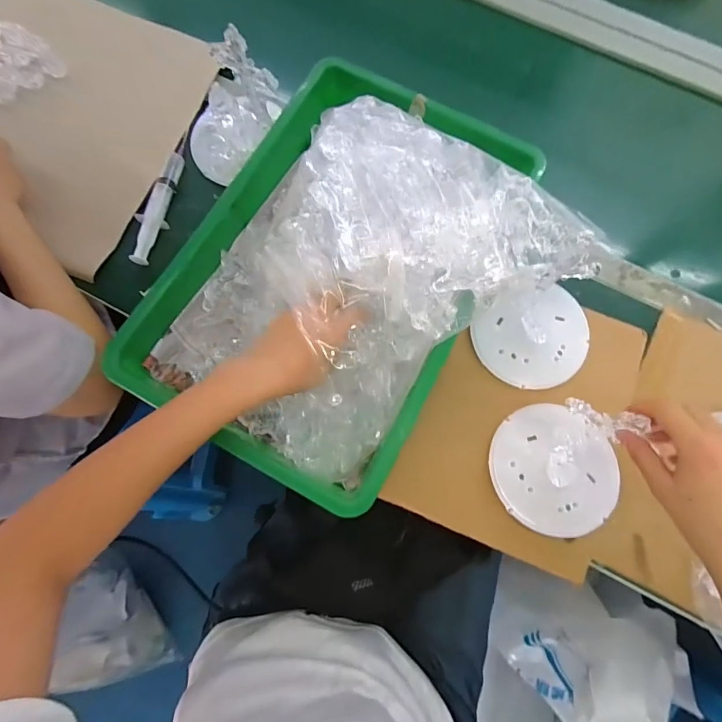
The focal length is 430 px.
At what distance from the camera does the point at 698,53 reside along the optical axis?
0.616m

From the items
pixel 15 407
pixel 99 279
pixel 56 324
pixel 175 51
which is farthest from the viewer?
pixel 175 51

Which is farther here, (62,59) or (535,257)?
(62,59)

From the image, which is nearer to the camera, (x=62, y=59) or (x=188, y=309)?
(x=188, y=309)

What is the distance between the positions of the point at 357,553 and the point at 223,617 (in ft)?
0.543

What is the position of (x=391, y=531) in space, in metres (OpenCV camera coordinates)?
(0.038, 0.212, 0.533)

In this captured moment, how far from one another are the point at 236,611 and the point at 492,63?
0.785 meters

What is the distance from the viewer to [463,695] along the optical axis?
499 millimetres

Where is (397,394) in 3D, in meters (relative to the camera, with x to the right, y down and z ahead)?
(0.035, 0.033, 0.420)

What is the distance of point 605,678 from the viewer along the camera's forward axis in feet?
1.875

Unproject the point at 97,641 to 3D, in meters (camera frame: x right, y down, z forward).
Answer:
(-0.543, 0.579, 0.887)

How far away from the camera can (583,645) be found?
60.1 cm

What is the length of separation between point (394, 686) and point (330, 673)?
0.202 ft

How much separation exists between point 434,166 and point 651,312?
314mm

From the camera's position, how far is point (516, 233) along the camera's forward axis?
0.387 meters

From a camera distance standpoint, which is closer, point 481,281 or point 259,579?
point 481,281

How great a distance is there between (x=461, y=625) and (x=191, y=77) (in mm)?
786

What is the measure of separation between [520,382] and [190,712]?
1.436 feet

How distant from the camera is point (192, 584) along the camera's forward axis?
1098 mm

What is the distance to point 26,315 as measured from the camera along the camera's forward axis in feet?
1.245

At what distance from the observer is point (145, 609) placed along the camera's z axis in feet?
3.316

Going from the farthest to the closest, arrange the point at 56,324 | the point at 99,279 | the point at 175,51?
1. the point at 175,51
2. the point at 99,279
3. the point at 56,324

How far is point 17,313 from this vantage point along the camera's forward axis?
37.1 cm
